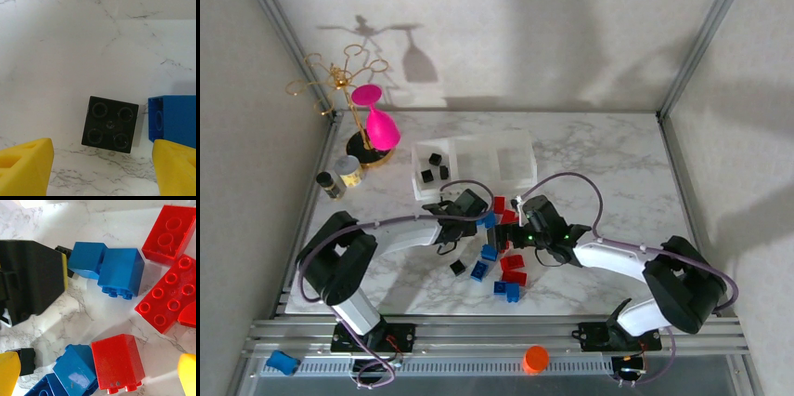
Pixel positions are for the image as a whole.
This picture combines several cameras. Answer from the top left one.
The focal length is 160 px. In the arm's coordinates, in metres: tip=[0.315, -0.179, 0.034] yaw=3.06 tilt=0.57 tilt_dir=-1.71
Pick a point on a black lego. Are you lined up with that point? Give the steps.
Black lego: at (110, 130)
Spot straight below the gripper: (102, 145)
Error right in the image ~ 0.004 m
Error up in the image ~ 0.009 m
Image right, in the arm's axes = (cos(yaw), sin(yaw)) = (cos(3.06), sin(3.06)) = (-0.997, 0.082)
Image up, in the arm's axes = (-sin(yaw), cos(yaw)) = (-0.082, -0.997)
Move = error right * image right + error up * image up = 0.004 * (-0.997, 0.082) + 0.009 * (-0.082, -0.997) = (-0.005, -0.009) m
Target = tip + move = (0.315, -0.179) + (-0.005, -0.009) = (0.310, -0.188) m
Distance to move = sqrt((-0.005)**2 + (-0.009)**2) = 0.010 m
Lined up (within 0.02 m)? 0.010 < 0.02, so yes
